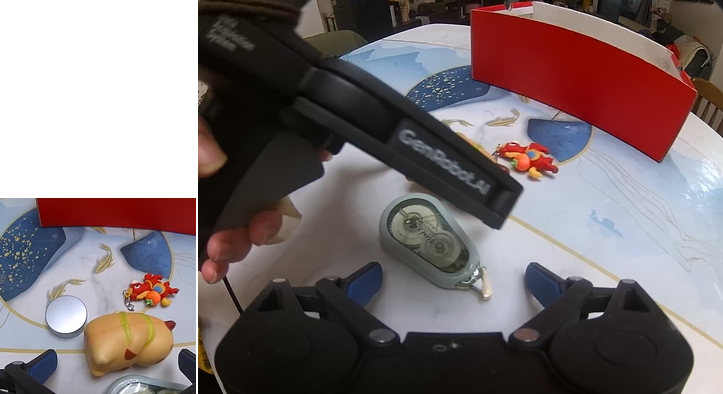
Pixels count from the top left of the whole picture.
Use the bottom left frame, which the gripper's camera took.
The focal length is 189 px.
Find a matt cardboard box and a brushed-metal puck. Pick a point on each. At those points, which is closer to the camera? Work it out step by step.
Matt cardboard box: pixel (133, 199), depth ≈ 21.3 cm
Brushed-metal puck: pixel (66, 316), depth ≈ 16.9 cm
Depths: 16.9 < 21.3
Closer to the camera: brushed-metal puck
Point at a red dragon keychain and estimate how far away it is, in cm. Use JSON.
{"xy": [151, 292], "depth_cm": 19.7}
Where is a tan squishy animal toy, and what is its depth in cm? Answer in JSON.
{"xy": [128, 342], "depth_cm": 13.1}
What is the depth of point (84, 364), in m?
0.164
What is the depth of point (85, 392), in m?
0.151
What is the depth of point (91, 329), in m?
0.136
